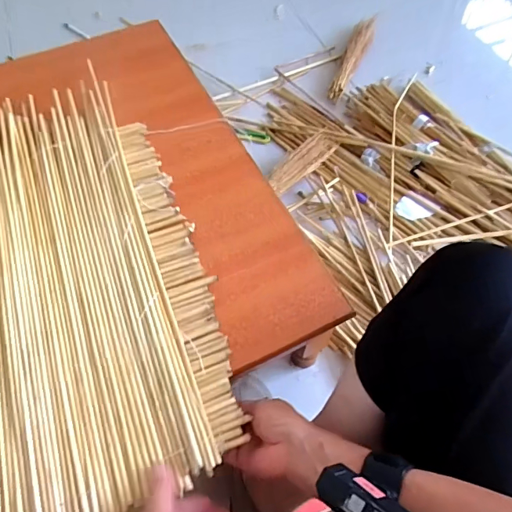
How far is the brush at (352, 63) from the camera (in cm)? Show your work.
Edge pixels: (372, 16), (328, 99)
True size across the view ≈ 23.4 cm
Size in pixels = √((372 − 328)² + (99 − 16)²) = 94 px
Focal length ≈ 450 px
Distance = focal length × true size ÷ size in pixels = 450 × 23.4 ÷ 94 = 112.0 cm
